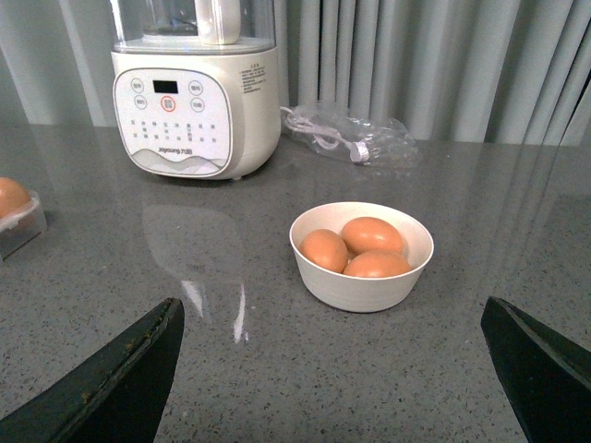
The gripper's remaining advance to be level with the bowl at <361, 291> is 13.4 centimetres.
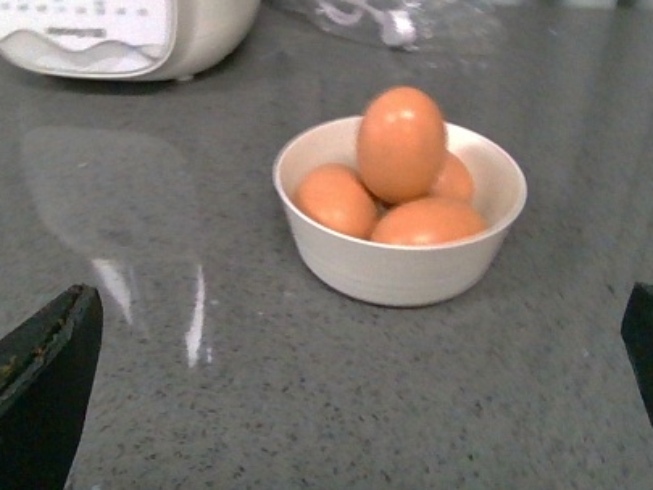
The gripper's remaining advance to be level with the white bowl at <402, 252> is 13.4 centimetres.
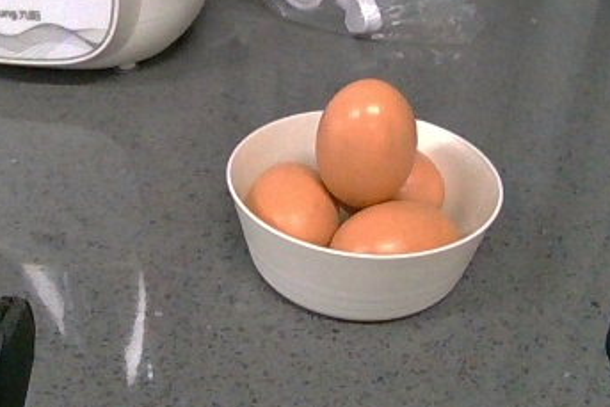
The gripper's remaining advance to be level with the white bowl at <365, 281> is 13.8 centimetres.
